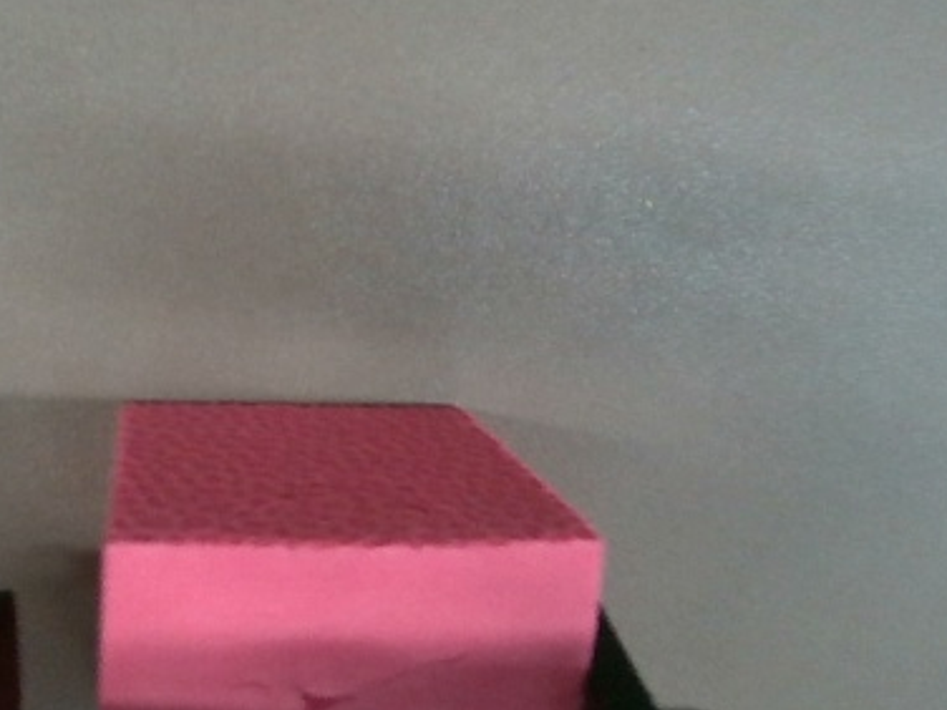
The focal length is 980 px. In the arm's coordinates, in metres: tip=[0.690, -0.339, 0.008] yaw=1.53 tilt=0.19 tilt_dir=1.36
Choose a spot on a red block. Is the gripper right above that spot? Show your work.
Red block: at (351, 630)
Going straight down, the gripper lands at: (281, 656)
Offset right in the picture ~ 0.003 m
Offset up in the picture ~ 0.028 m
Picture right, in the arm's axes = (cos(yaw), sin(yaw)) = (cos(1.53), sin(1.53)) = (0.041, 0.999)
Picture up, in the arm's axes = (-sin(yaw), cos(yaw)) = (-0.999, 0.041)
Move = offset right * picture right + offset up * picture up = 0.003 * (0.041, 0.999) + 0.028 * (-0.999, 0.041) = (-0.028, 0.004) m
Goal = tip + move = (0.690, -0.339) + (-0.028, 0.004) = (0.662, -0.335) m
Length of the move = sqrt((-0.028)**2 + 0.004**2) = 0.028 m
Lined up (within 0.02 m)? 0.028 >= 0.02, so no
